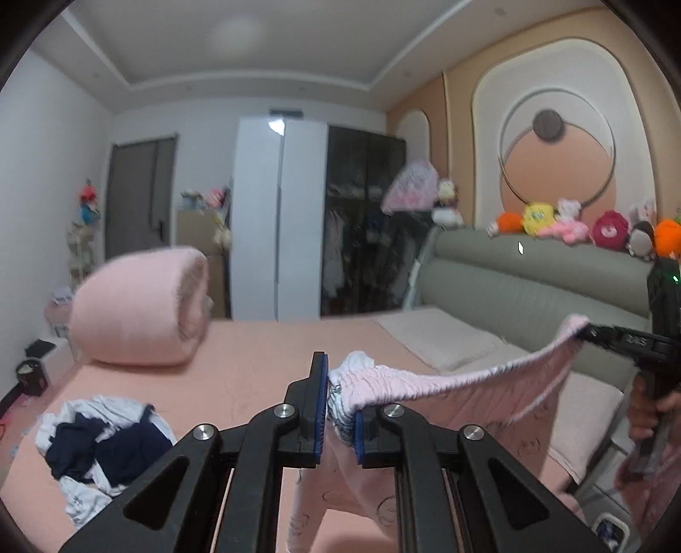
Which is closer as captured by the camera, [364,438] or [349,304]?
[364,438]

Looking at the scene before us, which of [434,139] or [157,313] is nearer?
[157,313]

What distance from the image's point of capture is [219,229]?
71.05 inches

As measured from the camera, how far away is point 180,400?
0.647 meters

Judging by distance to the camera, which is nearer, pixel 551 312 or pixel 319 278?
pixel 551 312

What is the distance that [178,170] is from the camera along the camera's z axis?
5.973ft

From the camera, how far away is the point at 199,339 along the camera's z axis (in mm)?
1036

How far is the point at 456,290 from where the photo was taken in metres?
1.370

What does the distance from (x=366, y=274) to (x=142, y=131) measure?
8.342ft

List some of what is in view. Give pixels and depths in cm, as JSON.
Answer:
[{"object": "pink bed", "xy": [264, 353], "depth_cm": 102.2}, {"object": "grey headboard", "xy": [532, 289], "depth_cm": 92.3}, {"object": "rolled pink duvet", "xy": [141, 306], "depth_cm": 68.3}]

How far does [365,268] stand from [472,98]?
62.33 inches

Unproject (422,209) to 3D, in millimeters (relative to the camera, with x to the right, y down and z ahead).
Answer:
(606, -548, 1748)

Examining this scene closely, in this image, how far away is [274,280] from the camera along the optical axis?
196.7 cm

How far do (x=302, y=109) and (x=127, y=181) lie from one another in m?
1.785

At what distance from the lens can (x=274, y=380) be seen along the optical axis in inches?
32.99

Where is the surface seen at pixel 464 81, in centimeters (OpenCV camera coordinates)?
(85.9, -138.8, 120.1)

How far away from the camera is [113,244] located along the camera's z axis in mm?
1803

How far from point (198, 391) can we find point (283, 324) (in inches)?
26.70
